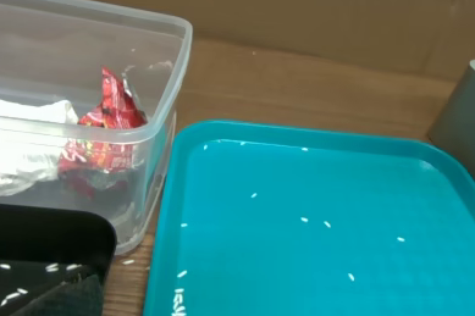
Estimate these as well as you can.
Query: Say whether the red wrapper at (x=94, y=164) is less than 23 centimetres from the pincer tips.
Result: yes
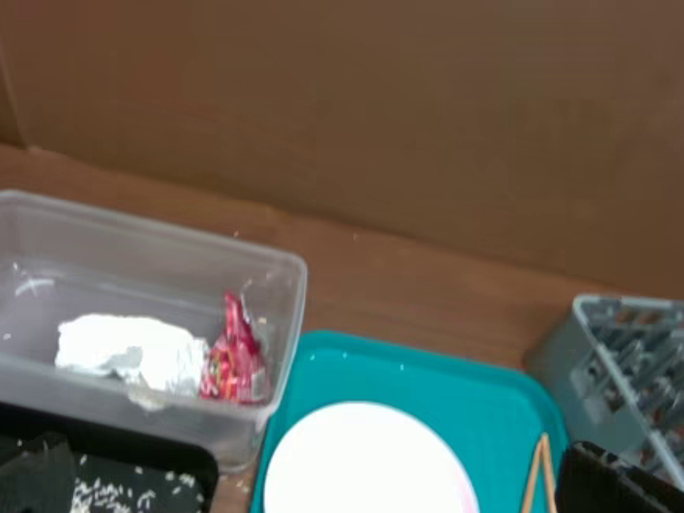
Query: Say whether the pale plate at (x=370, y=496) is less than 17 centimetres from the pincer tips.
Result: no
